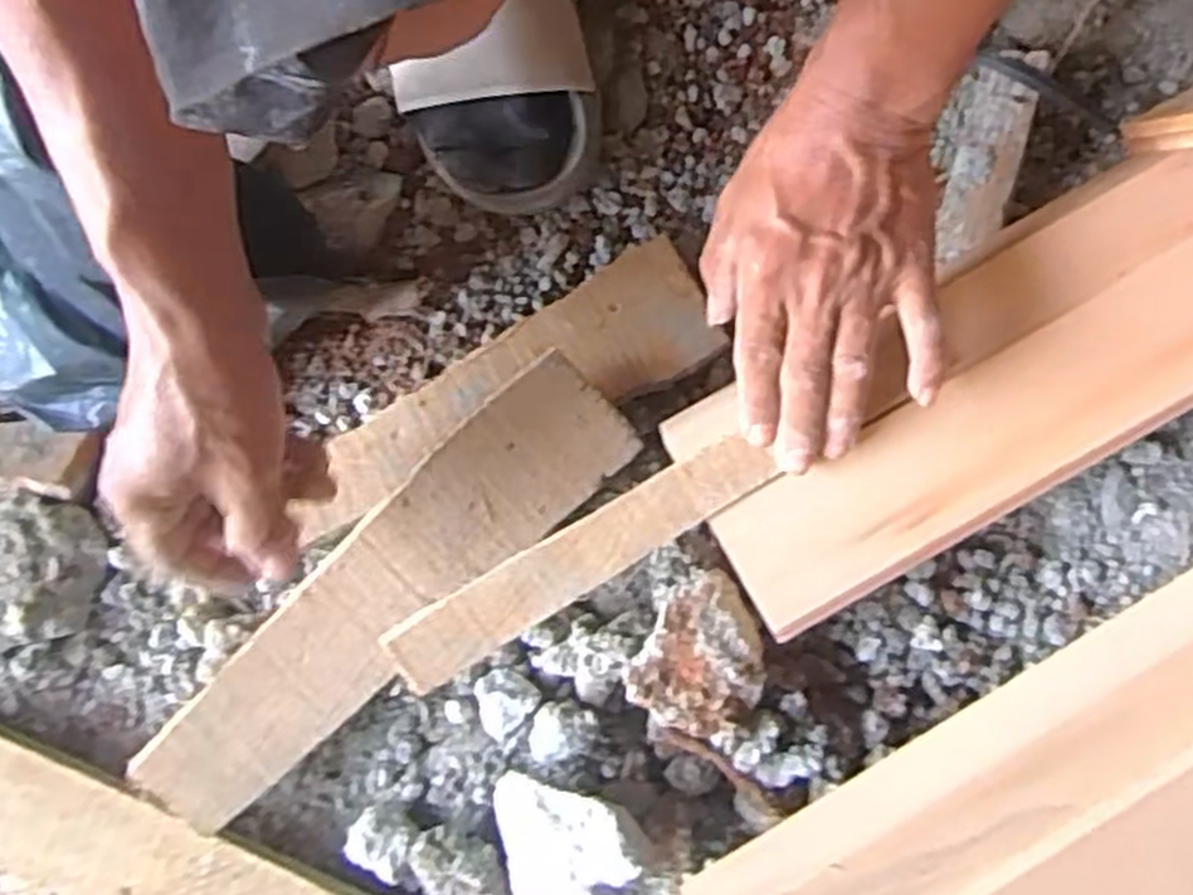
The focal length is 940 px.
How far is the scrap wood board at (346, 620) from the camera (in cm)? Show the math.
Opposite edges: (155, 801), (601, 394)
Real size: about 29.8 cm
Size in pixels = sqrt((601 - 155)^2 + (801 - 394)^2) = 604 px
Depth = focal length * real size / size in pixels = 940 * 29.8 / 604 = 46.4 cm
